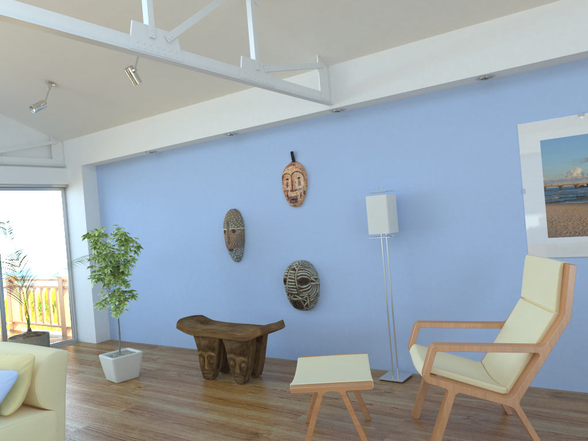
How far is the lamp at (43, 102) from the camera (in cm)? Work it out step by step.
Edges: (53, 82), (33, 113)
True span: about 36.8 cm
Apparent span = sqrt((53 - 33)^2 + (113 - 82)^2) = 37 px
Focal length: about 510 px
Distance = focal length * true span / apparent span = 510 * 36.8 / 37 = 507.2 cm
